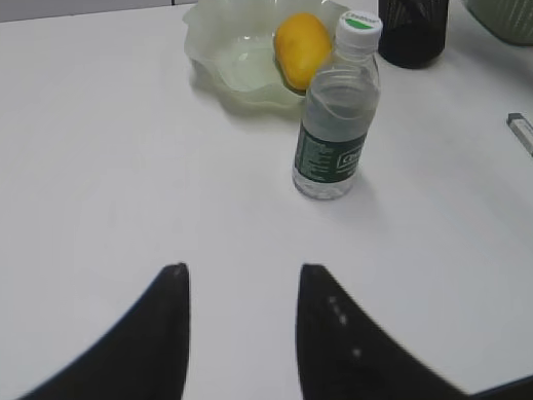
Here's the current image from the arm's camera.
Pulled directly away from the camera, would the mango lead the way ahead of the bottle cap seen at column 359, row 27?
yes
If pixel size alone were used to judge real size, would that method underestimate or overestimate the mango relative to the bottle cap seen at column 359, row 27?
underestimate
